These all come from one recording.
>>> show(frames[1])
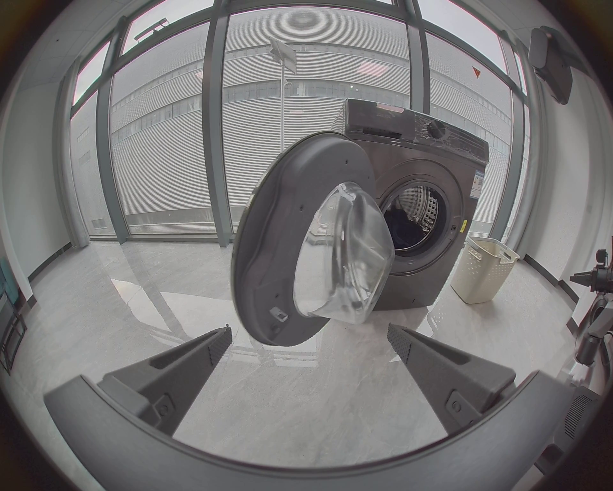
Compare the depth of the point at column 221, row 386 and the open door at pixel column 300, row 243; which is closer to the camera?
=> the open door at pixel column 300, row 243
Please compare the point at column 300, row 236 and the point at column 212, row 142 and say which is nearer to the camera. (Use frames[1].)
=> the point at column 300, row 236
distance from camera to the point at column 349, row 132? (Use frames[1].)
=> ~0.403 m
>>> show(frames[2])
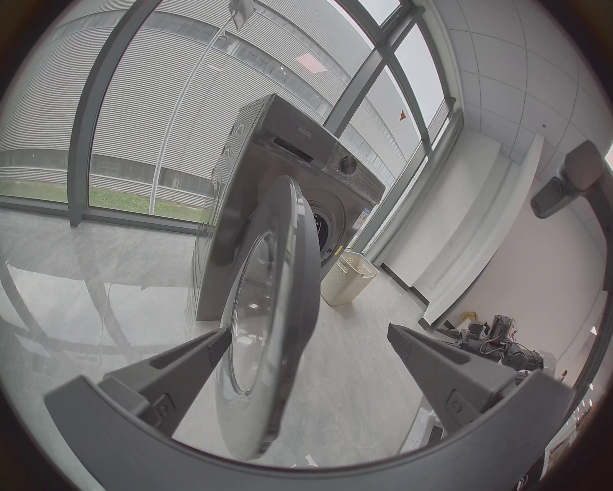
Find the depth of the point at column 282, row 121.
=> ~0.311 m
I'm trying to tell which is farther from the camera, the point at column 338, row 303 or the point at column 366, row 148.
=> the point at column 366, row 148
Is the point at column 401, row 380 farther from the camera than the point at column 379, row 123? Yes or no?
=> no
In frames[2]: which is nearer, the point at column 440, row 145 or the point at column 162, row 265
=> the point at column 162, row 265
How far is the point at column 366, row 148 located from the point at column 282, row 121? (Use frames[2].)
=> ~1.405 m
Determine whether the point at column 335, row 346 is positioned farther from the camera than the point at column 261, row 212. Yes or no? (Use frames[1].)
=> yes
